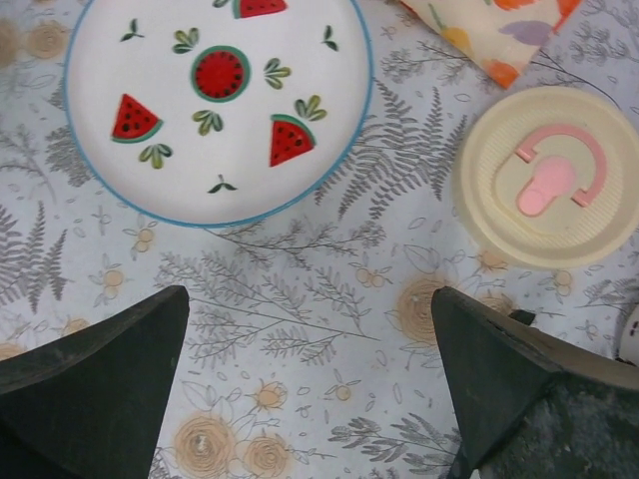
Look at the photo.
Seen from the wrist camera, is moving the plate at column 218, row 87 toward the cream lid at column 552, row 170 a move to the right or to the left?
A) right
B) left
Answer: A
To head to the plate at column 218, row 87, should the cream lid move down or up in the image?
A) up
B) down
Answer: A
